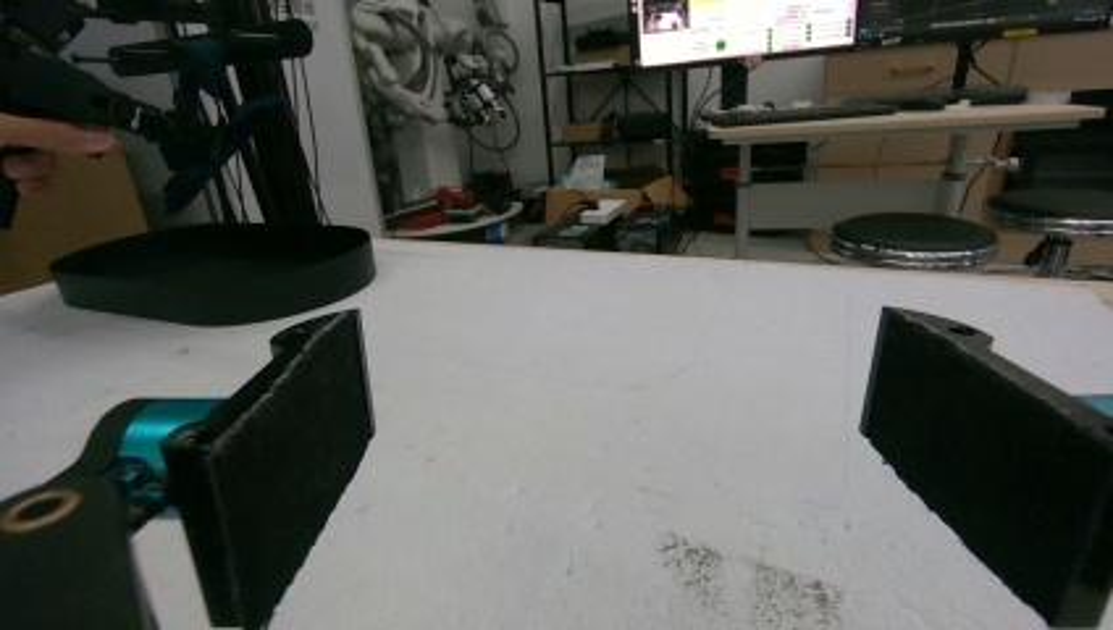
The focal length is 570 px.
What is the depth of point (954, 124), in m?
1.168
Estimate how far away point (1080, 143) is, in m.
1.787
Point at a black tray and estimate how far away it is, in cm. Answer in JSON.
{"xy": [187, 287], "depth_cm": 38.1}
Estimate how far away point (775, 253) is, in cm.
249.8
